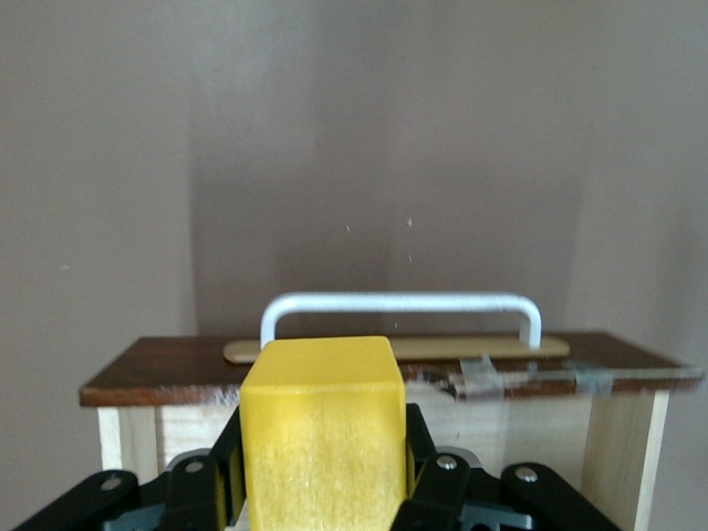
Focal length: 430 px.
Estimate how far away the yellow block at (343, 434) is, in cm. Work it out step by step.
Physical size ≈ 4.9 cm
Endpoints: (241, 438), (406, 432)
Size in the image = √((406 − 241)² + (438 − 432)²) = 165 px
Depth = focal length × physical size / size in the image = 430 × 4.9 / 165 = 12.8 cm
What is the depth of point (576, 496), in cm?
9.9
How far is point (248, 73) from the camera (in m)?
0.335
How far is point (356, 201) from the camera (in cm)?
36.5
